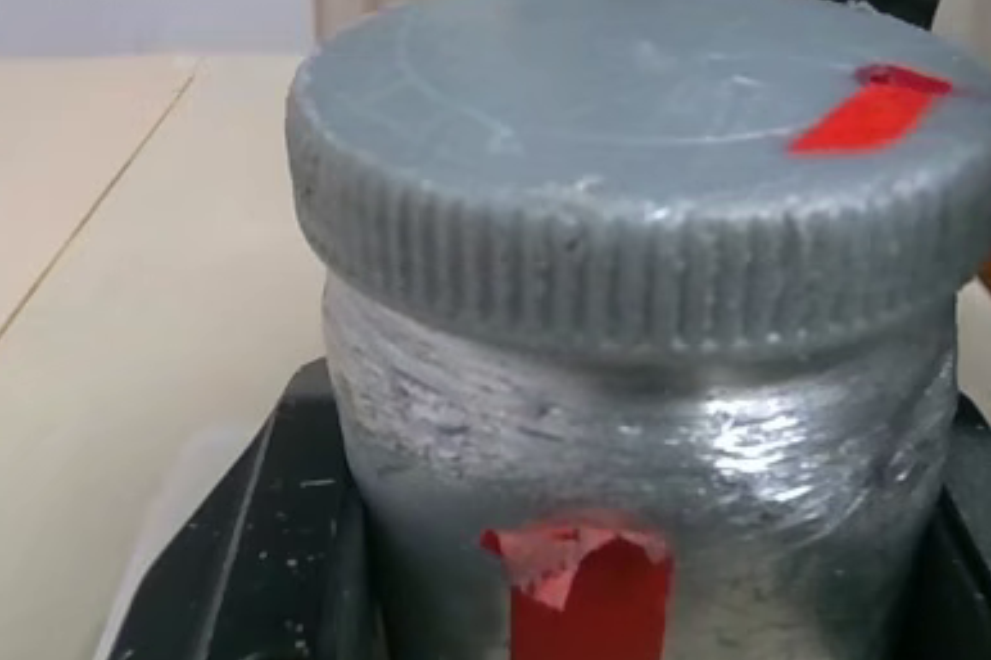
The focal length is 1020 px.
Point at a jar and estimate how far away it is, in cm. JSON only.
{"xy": [650, 232], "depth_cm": 5.1}
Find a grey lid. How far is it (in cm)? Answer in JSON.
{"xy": [537, 163], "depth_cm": 5.5}
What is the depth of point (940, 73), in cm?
6.6
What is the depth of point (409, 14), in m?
0.076
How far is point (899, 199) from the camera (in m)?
0.053
